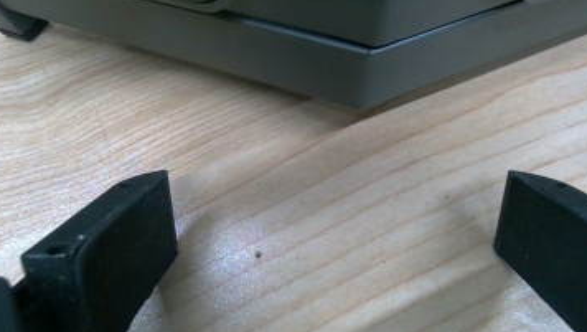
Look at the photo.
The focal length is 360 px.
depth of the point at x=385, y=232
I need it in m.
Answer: Close to 0.130 meters.
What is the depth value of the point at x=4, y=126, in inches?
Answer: Its depth is about 5.7 inches.
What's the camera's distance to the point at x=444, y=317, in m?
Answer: It's about 0.114 meters away.
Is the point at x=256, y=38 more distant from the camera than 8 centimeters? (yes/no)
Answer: yes
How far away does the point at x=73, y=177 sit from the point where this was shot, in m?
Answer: About 0.138 meters from the camera.
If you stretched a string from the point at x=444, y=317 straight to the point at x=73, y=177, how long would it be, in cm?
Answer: Around 14.2 centimeters.
